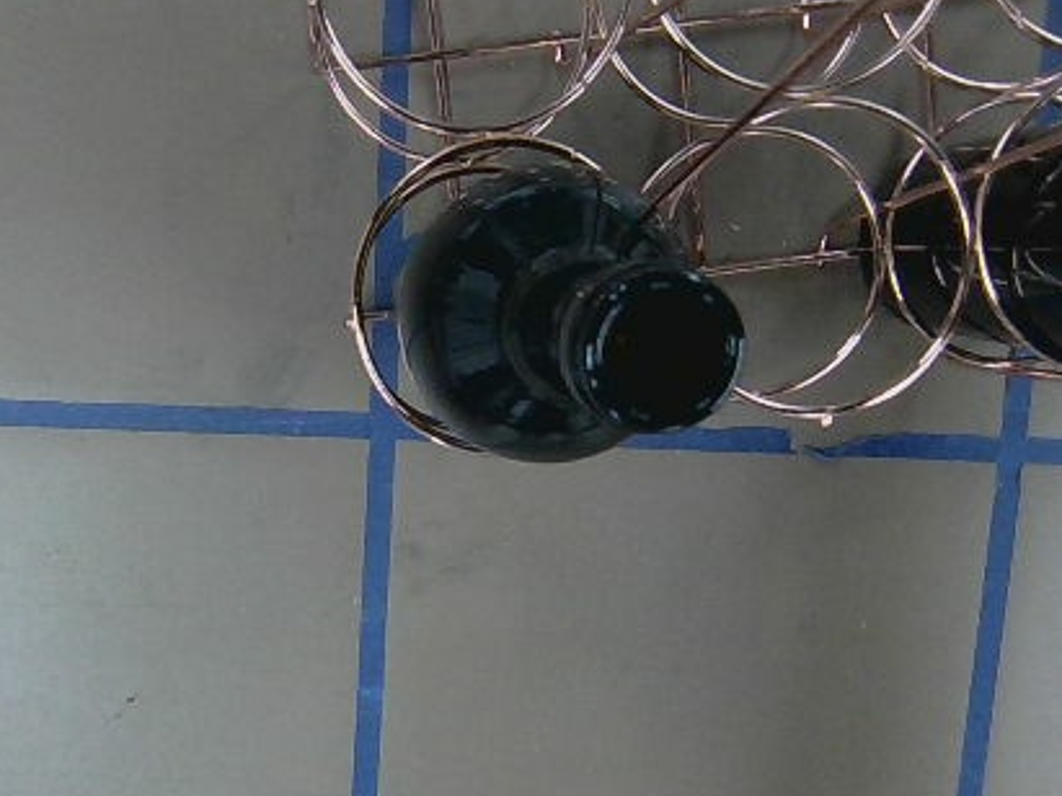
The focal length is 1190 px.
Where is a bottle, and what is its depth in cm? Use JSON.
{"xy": [564, 334], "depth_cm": 20.5}
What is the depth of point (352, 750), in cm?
46.5
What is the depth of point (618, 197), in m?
0.278
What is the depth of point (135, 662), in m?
0.459
